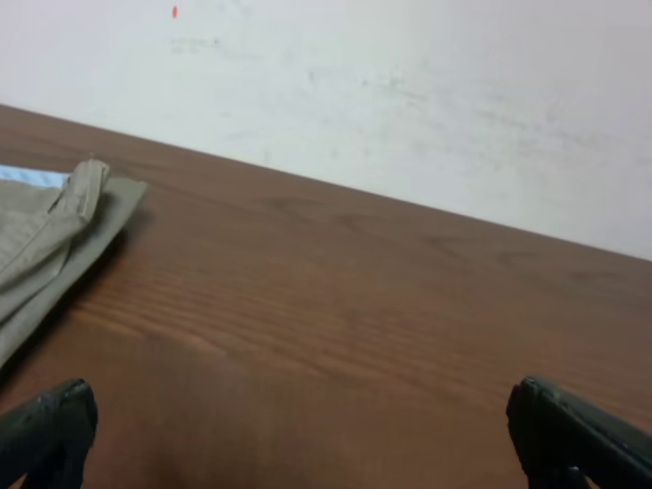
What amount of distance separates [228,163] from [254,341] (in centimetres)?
32.8

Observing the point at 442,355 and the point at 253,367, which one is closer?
the point at 253,367

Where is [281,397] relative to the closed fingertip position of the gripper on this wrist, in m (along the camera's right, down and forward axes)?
(-0.025, 0.070, 0.203)

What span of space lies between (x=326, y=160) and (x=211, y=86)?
17.9 centimetres

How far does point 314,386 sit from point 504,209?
0.44 metres

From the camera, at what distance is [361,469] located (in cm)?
26.9

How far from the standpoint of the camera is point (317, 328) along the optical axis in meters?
0.37

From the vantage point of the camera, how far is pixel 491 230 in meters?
0.62

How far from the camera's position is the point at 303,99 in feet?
1.85

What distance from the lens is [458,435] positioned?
1.019 feet

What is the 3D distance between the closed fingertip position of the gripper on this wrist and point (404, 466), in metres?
0.22

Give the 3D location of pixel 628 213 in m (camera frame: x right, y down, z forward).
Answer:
(0.420, -0.043, 0.629)

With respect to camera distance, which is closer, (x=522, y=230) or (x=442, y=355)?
(x=442, y=355)

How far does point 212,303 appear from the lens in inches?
14.11

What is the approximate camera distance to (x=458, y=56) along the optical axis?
1.747ft

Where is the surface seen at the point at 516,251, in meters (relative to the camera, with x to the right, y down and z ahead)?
(0.247, 0.010, 0.583)

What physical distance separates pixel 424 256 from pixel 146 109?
410 mm

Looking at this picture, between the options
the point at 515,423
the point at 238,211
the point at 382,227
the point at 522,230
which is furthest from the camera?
the point at 522,230

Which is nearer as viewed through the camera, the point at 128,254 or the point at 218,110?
the point at 128,254

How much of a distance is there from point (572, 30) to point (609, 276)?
310mm

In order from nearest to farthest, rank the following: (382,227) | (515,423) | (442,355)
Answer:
(515,423) → (442,355) → (382,227)

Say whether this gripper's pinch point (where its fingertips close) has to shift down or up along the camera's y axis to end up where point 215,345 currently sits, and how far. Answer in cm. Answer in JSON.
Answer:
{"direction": "down", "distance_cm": 4.1}

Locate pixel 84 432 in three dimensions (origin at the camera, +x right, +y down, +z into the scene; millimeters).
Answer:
(-49, 39, 87)

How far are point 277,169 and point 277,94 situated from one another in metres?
0.10

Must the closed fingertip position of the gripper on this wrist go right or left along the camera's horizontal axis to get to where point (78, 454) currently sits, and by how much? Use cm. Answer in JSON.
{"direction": "left", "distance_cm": 4.4}

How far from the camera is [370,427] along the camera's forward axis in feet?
0.97

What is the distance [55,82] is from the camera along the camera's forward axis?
0.56 m
